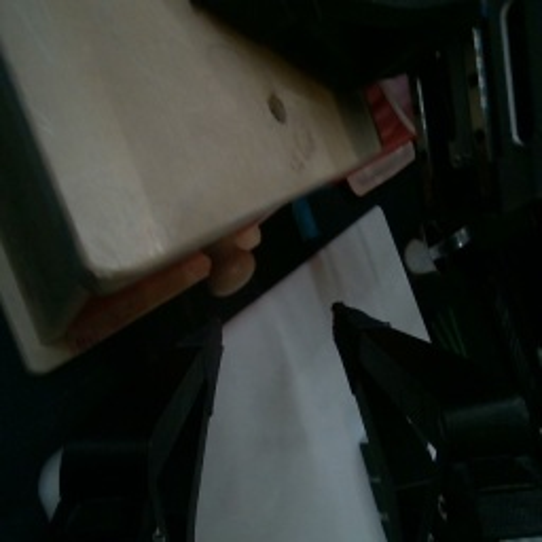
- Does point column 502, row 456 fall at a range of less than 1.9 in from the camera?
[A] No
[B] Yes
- A
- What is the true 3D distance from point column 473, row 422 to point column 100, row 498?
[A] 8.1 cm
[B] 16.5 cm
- A
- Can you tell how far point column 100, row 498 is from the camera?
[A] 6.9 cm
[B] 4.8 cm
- A
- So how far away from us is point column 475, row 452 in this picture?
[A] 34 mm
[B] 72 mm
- B
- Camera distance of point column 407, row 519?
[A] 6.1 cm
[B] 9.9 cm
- B
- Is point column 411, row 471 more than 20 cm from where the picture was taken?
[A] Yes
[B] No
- B
